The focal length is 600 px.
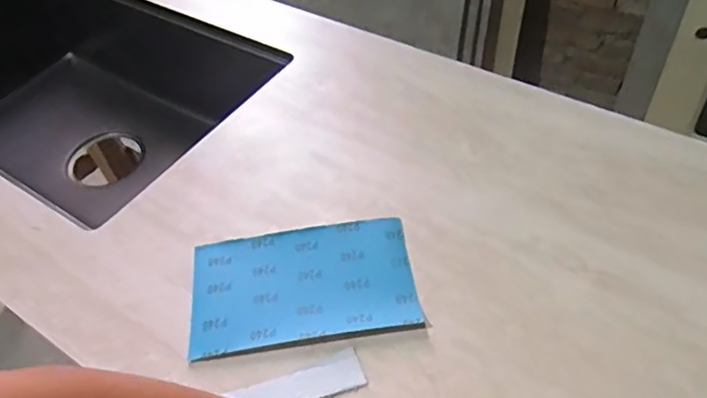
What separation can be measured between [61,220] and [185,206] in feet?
0.472

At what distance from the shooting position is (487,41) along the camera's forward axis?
5.732 feet

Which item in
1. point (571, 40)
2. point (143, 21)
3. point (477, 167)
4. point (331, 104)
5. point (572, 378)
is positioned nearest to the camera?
point (572, 378)

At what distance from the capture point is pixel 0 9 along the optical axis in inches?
45.46

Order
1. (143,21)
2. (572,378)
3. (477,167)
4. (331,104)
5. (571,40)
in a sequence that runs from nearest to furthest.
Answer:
1. (572,378)
2. (477,167)
3. (331,104)
4. (143,21)
5. (571,40)

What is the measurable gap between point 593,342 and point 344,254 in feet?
0.848

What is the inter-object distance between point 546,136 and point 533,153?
0.103 feet

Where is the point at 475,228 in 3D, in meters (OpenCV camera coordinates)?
(0.133, 0.032, 0.652)

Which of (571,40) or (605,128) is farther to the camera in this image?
(571,40)

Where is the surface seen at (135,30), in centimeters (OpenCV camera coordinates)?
(-51.0, -39.5, 140.1)

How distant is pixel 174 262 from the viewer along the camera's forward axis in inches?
25.92

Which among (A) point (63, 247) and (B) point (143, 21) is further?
(B) point (143, 21)

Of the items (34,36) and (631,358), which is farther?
(34,36)

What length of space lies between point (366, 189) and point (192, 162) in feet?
0.759

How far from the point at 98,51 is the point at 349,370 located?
45.00 inches

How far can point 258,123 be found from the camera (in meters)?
0.795

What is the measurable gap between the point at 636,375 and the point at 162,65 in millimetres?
1330

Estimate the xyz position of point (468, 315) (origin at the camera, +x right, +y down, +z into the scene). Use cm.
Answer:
(11.2, 11.4, 58.5)

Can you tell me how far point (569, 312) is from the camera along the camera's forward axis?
1.899 feet

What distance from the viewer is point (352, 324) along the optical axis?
1.918 ft

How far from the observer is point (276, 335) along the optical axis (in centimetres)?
58.5

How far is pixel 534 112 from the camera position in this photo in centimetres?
74.8

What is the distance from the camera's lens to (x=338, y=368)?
558mm
